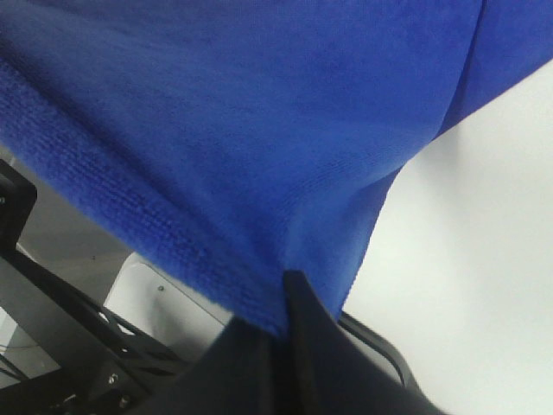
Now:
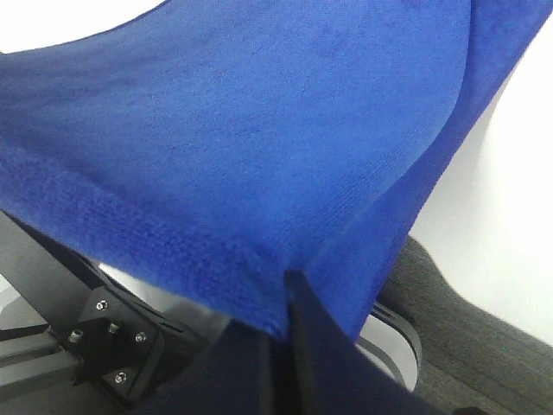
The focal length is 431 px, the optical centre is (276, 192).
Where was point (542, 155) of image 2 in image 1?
[514, 280]
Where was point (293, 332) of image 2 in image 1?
on the gripper
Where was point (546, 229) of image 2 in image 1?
[513, 348]
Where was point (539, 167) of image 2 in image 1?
[511, 291]
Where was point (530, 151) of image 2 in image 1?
[504, 275]
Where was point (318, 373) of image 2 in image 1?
on the gripper
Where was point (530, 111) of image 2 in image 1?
[506, 238]
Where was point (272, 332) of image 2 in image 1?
on the gripper
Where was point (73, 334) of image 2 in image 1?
[91, 412]
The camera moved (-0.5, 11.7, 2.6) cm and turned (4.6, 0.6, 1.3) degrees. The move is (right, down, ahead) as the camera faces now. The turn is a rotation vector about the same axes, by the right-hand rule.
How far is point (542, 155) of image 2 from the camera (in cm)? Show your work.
Same point in image 1: (514, 280)
Lens distortion: small
With the camera's turn undone = (514, 280) rotated by (-4.6, -0.6, -1.3) degrees = (515, 311)
Shift in y = 311 − 155 = 156 px
Pixels from centre = 311 − 192 = 119 px
Depth = (focal length × move down − pixels from centre × move ahead) / shift = (431 × 11.7 − 119 × 2.6) / 156 = (5042.7 − 309.4) / 156 = 4733.3 / 156 = 30.3 cm
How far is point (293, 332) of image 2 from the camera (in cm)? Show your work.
Same point in image 1: it moves with the camera, so can't triangulate
Depth ≈ 8.8 cm
